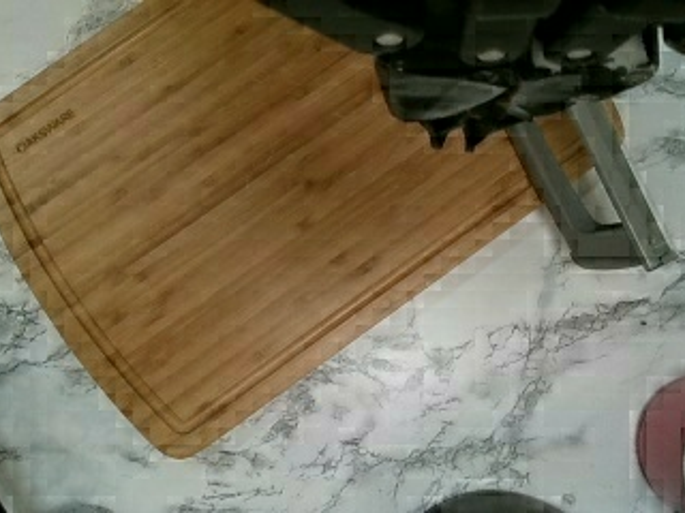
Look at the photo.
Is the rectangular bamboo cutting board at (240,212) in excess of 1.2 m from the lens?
no
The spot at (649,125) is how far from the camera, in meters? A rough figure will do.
Estimated at 0.49 m.
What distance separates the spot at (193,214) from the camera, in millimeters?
It's 476 mm away.
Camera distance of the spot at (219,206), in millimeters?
It's roughly 477 mm from the lens.
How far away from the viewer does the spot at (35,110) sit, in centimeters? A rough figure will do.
Depth: 49 cm.
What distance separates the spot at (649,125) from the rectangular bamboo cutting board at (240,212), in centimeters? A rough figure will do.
I get 31 cm.
